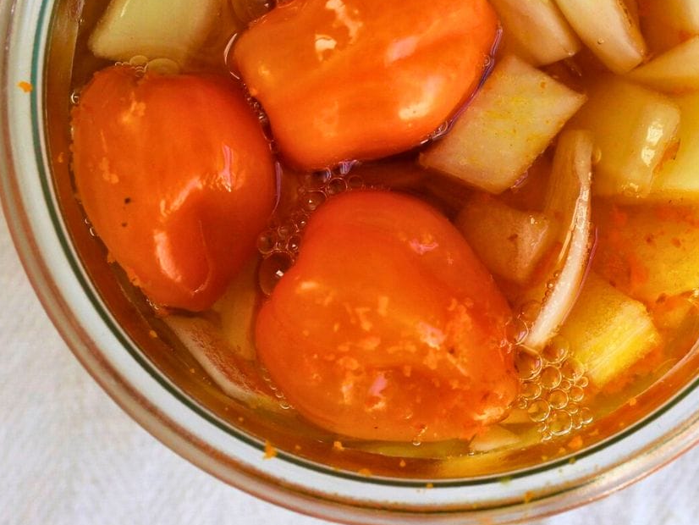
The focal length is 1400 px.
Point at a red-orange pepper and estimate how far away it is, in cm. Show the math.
Location: (367, 58)
Endpoints: (263, 106), (485, 2)
Size in pixels = sqrt((485 - 263)**2 + (106 - 2)**2) = 245 px
True size ~ 3.1 cm
Depth = focal length * true size / size in pixels = 1400 * 3.1 / 245 = 17.7 cm
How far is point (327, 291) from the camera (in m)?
0.179
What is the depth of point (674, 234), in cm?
19.6
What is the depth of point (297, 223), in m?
0.193
